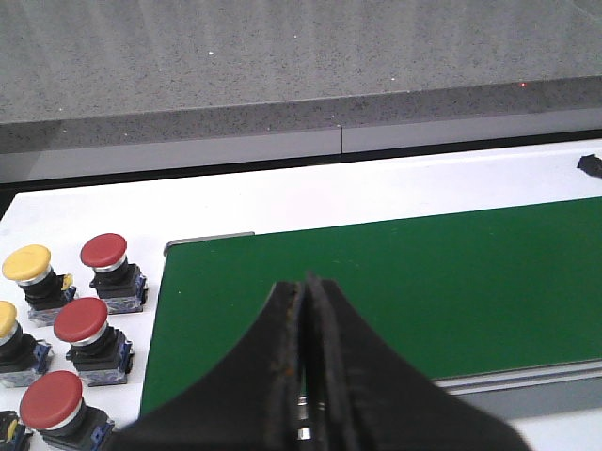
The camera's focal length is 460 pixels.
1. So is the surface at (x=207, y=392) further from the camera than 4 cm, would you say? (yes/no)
Yes.
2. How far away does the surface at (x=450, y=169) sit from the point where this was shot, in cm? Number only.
57.0
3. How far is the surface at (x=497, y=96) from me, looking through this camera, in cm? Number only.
54.3
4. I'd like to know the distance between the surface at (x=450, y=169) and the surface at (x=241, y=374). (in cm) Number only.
53.9
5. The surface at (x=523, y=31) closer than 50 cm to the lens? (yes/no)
No.
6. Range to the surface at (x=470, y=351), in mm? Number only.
310
